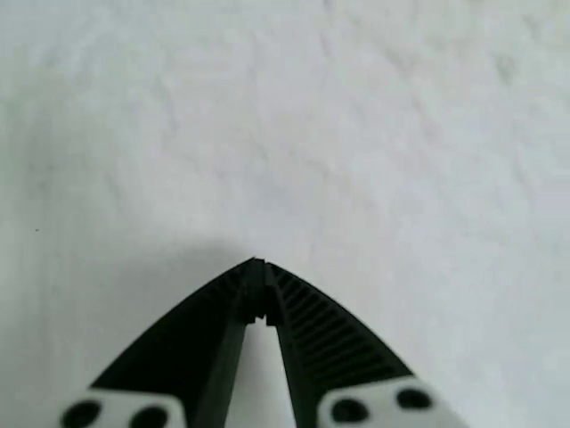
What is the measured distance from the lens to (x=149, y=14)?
0.160 m

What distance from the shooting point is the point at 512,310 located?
132mm

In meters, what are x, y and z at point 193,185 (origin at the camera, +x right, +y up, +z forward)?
(-0.034, 0.011, 0.149)

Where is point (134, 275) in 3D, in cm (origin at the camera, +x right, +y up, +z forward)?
(-5.5, -2.2, 14.7)

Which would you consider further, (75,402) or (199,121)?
(199,121)

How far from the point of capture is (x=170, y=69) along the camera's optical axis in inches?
6.14

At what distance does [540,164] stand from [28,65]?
0.197m

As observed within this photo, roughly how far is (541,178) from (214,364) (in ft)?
0.399

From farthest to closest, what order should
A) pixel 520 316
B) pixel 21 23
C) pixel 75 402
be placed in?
pixel 21 23
pixel 520 316
pixel 75 402

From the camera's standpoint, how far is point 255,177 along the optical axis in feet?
0.482

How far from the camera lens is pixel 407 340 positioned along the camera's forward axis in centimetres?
13.4

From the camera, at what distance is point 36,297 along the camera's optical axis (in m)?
0.149

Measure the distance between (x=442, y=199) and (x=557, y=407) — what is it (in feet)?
0.244

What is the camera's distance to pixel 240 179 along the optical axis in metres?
0.147

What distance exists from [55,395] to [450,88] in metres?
0.178

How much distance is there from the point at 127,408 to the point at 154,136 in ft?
0.345

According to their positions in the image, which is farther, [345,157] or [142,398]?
[345,157]

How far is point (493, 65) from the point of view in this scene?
0.468 ft

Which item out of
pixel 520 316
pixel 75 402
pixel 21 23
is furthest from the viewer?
pixel 21 23

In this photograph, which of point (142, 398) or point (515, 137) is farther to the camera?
point (515, 137)

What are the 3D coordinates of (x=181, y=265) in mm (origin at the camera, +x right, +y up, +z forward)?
(-37, -18, 145)

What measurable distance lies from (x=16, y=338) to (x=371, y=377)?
0.134 m

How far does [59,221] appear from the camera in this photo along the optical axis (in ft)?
0.501
